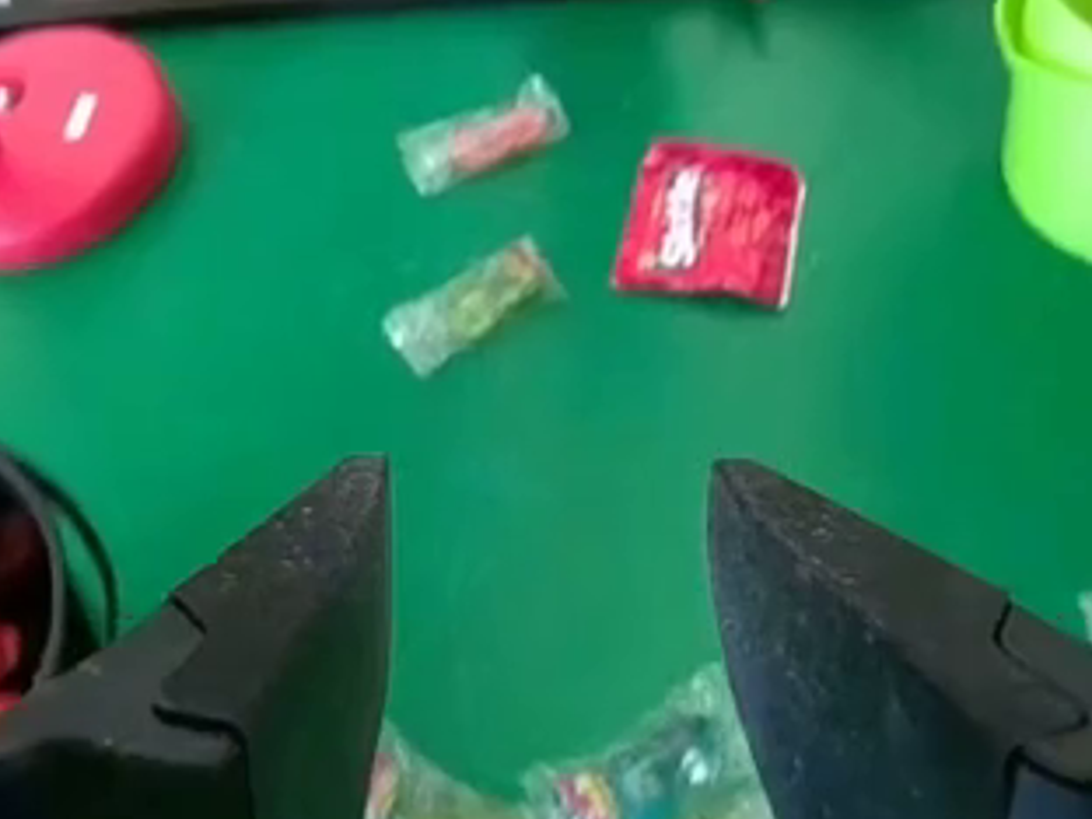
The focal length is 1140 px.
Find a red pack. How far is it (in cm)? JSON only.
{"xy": [708, 243], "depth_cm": 48.9}
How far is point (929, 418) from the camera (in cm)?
43.3
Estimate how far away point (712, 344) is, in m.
0.465
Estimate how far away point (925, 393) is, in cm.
43.9
